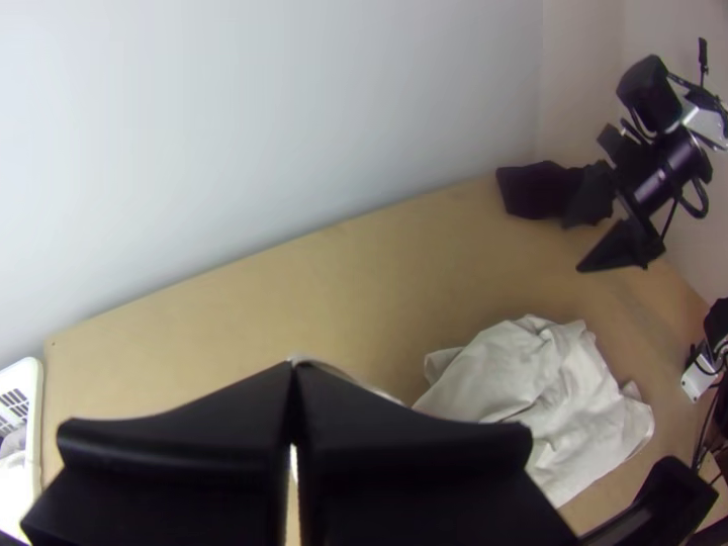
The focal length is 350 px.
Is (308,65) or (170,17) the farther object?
(308,65)

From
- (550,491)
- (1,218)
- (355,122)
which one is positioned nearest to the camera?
(550,491)

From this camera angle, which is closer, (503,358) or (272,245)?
(503,358)

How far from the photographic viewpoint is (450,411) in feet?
1.116

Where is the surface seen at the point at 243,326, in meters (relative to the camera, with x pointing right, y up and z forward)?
(-0.175, -0.078, 0.485)

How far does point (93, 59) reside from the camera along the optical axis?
35.4 cm

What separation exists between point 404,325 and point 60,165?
2.075 ft

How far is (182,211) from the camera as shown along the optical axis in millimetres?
591

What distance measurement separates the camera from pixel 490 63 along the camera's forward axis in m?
0.804

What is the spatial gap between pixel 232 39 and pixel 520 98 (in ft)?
2.922

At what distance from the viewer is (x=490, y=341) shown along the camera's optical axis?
39.5 cm

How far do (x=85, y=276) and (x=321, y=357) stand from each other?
51.3 cm

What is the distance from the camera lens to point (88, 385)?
0.380 meters

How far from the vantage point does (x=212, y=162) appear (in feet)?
1.889

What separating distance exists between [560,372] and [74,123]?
31.80 inches

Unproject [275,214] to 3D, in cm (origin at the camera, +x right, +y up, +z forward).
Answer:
(-18.4, 12.4, 71.0)

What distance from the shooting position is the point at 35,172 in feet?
1.257

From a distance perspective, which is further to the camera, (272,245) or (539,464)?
(272,245)

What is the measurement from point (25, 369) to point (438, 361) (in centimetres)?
67.1

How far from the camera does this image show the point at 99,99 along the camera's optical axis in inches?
15.64

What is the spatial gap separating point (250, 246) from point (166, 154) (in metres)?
0.272

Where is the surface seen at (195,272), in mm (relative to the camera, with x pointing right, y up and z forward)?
(-352, 2, 674)

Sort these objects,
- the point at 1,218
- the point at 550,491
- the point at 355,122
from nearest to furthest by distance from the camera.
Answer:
the point at 550,491, the point at 1,218, the point at 355,122
